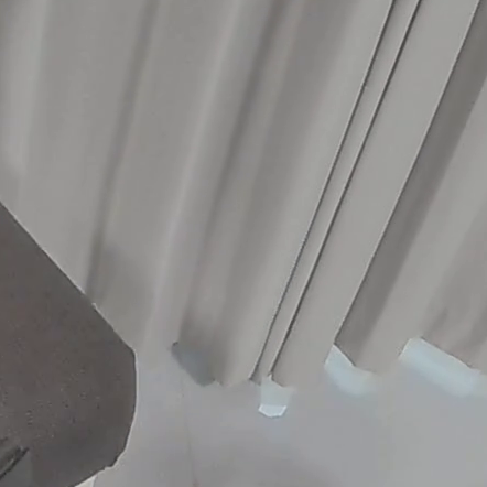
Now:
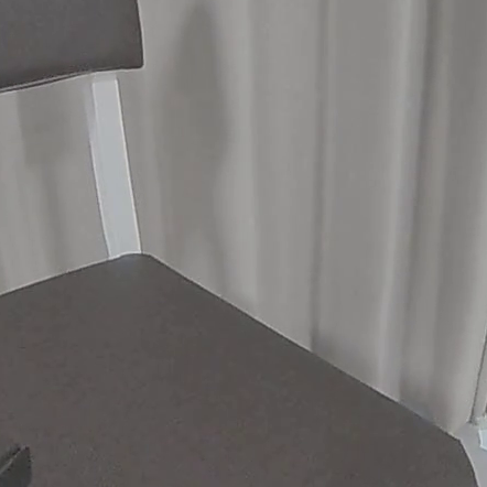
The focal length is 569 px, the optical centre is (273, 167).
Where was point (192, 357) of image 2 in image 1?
out of view
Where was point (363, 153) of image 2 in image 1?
[188, 29]
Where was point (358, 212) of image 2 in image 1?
[168, 99]
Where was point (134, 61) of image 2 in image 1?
out of view
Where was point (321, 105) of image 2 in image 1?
out of view
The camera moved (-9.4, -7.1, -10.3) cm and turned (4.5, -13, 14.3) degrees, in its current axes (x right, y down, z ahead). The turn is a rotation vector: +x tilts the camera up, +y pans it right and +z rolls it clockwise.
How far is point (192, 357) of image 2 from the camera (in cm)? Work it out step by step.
Match in image 1: out of view, so can't triangulate
Depth ≈ 36.8 cm
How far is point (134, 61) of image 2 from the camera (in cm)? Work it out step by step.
Match in image 1: out of view, so can't triangulate
Depth ≈ 48.2 cm
